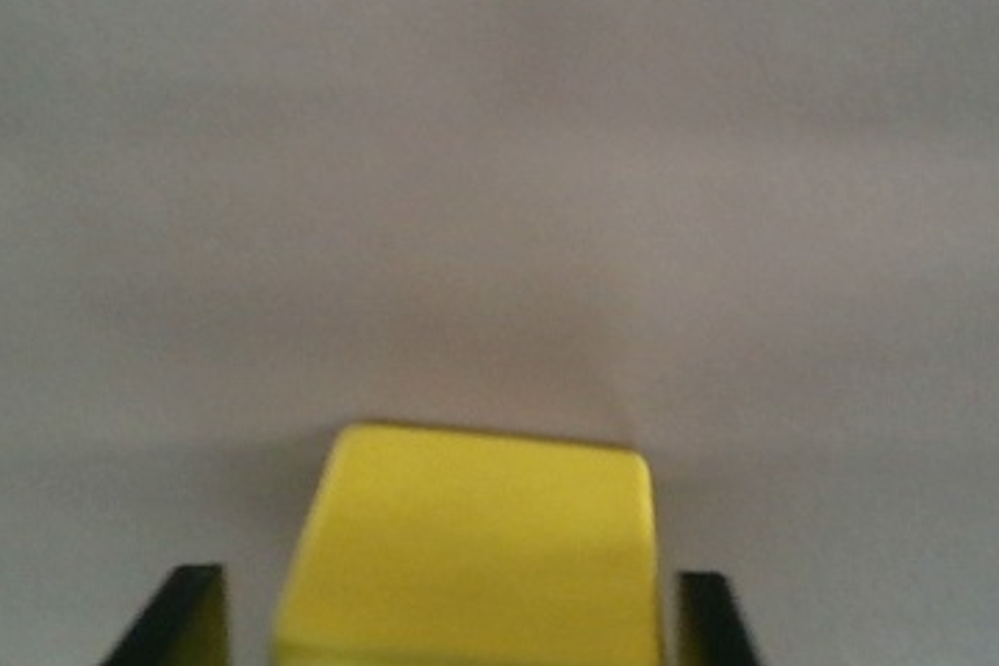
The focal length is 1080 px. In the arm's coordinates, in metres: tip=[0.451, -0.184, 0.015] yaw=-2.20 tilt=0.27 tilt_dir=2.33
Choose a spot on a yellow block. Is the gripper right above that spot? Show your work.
Yellow block: pixel (470, 642)
Spot straight below the gripper: (457, 622)
Offset right in the picture ≈ 0.005 m
Offset up in the picture ≈ 0.022 m
Picture right, in the arm's axes = (cos(yaw), sin(yaw)) = (cos(-2.20), sin(-2.20)) = (-0.589, -0.808)
Picture up, in the arm's axes = (-sin(yaw), cos(yaw)) = (0.808, -0.589)
Move = offset right * picture right + offset up * picture up = 0.005 * (-0.589, -0.808) + 0.022 * (0.808, -0.589) = (0.015, -0.017) m
New position = tip + move = (0.451, -0.184) + (0.015, -0.017) = (0.466, -0.201) m
Distance to move = sqrt(0.015^2 + (-0.017)^2) = 0.023 m
Lined up (within 0.02 m)? 0.023 >= 0.02, so no
